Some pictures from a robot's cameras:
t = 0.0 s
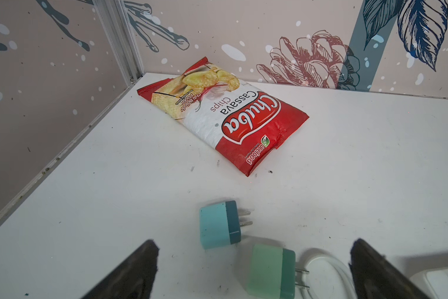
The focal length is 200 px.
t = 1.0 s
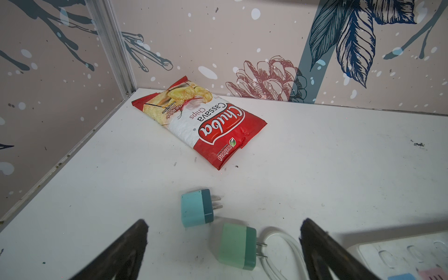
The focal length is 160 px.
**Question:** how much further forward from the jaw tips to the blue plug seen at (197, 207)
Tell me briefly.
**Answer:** 9.8 cm or so.

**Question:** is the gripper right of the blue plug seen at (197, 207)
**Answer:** Yep.

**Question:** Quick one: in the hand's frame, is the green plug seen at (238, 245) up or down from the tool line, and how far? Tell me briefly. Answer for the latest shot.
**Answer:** 11.3 cm down relative to the gripper axis.

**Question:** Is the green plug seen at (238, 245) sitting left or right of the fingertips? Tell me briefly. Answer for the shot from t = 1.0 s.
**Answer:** Easy: right.

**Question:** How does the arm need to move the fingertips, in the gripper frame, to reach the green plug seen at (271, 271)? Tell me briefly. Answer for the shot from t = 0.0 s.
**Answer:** Roughly 1.9 cm right, 11.1 cm down and 5.6 cm forward.

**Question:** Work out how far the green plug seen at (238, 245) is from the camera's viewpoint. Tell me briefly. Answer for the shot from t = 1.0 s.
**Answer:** 19.5 cm, roughly.

